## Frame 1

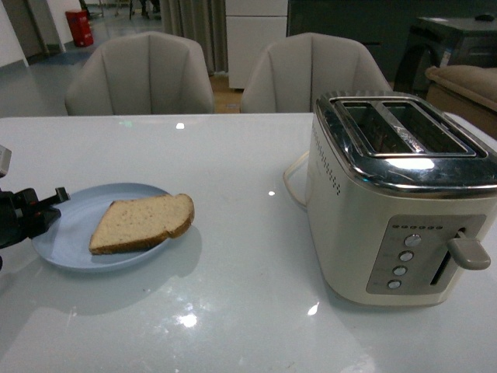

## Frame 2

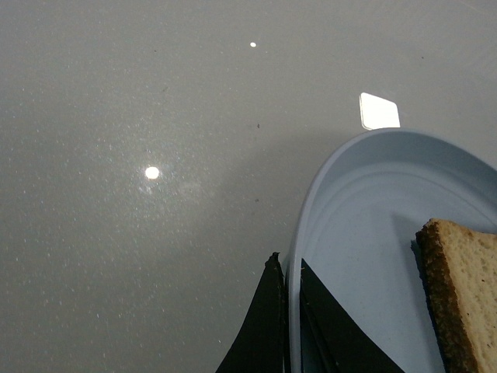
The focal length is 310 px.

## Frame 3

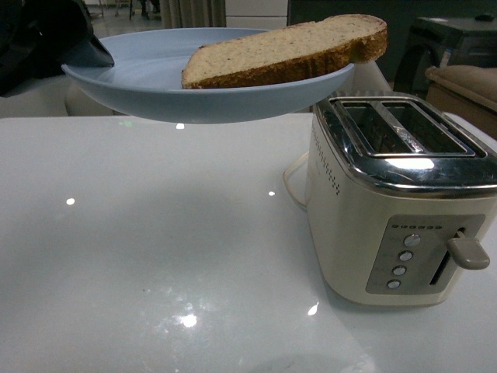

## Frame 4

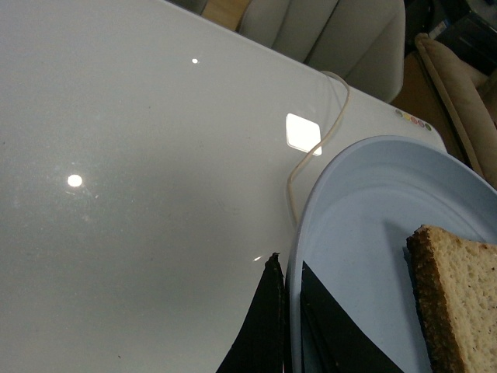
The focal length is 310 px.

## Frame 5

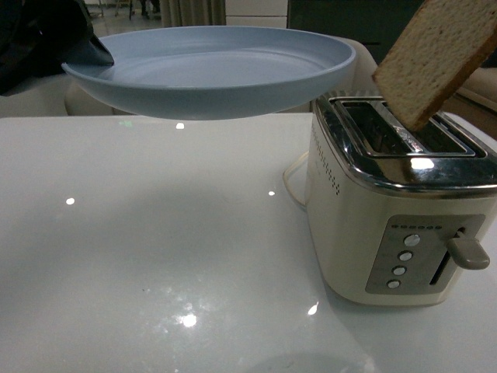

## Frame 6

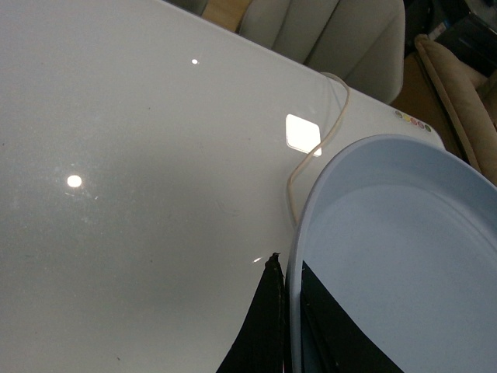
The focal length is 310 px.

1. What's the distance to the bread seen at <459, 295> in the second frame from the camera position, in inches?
Roughly 4.7 inches.
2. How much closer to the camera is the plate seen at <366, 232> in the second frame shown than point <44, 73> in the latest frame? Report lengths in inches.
10.0 inches.
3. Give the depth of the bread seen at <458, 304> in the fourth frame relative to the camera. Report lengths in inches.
Roughly 5.0 inches.
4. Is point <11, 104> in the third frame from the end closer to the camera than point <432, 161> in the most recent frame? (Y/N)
N.
